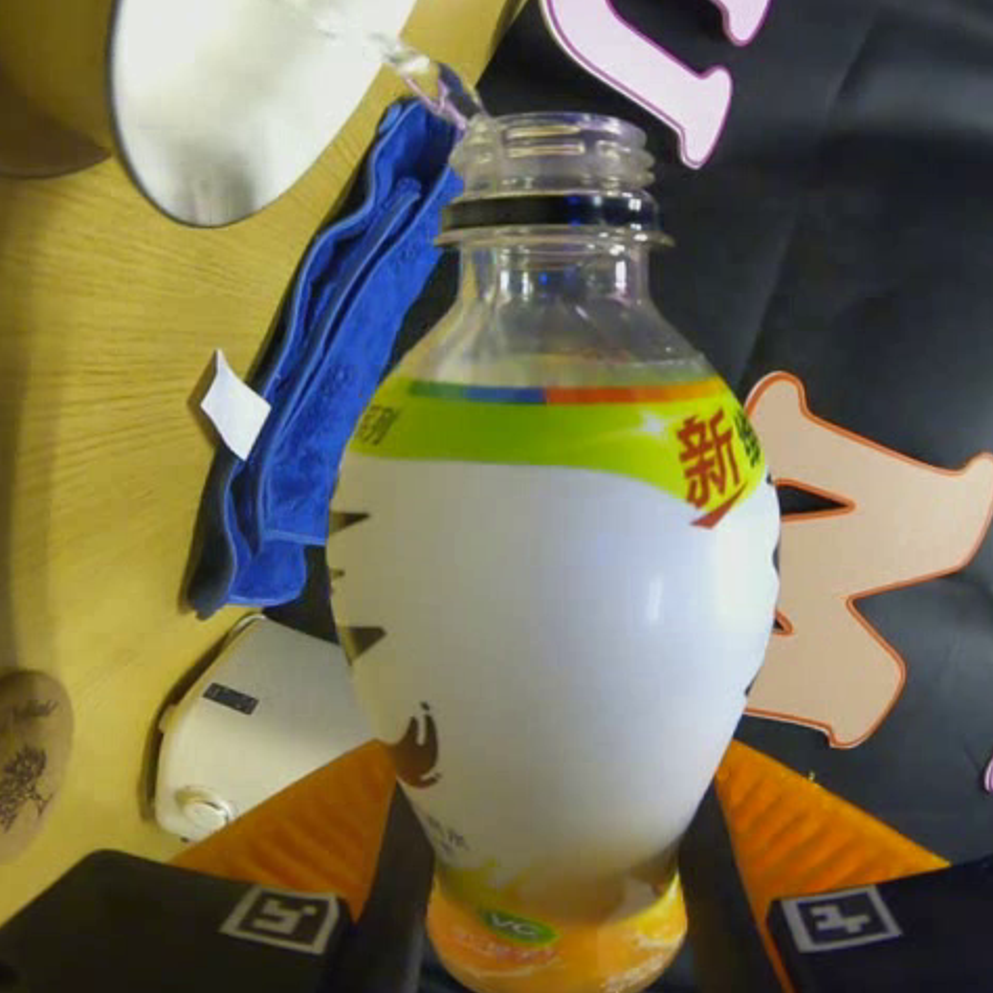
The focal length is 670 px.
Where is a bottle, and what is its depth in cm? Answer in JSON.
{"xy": [558, 495], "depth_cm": 6.9}
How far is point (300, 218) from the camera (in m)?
0.287
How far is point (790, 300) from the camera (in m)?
0.570
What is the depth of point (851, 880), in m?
0.069
